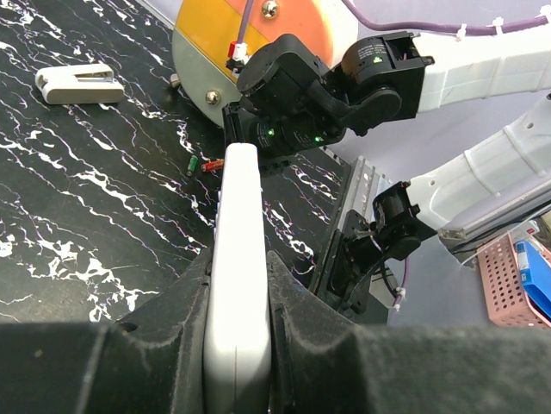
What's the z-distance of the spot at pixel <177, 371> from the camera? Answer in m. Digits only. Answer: 0.063
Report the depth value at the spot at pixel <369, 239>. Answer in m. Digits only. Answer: 0.575
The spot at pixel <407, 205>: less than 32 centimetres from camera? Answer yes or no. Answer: No.
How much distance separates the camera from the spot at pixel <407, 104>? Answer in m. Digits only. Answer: 0.366
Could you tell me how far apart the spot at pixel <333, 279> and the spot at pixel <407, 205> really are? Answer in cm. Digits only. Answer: 14.9
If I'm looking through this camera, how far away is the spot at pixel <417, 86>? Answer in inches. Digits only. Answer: 13.9
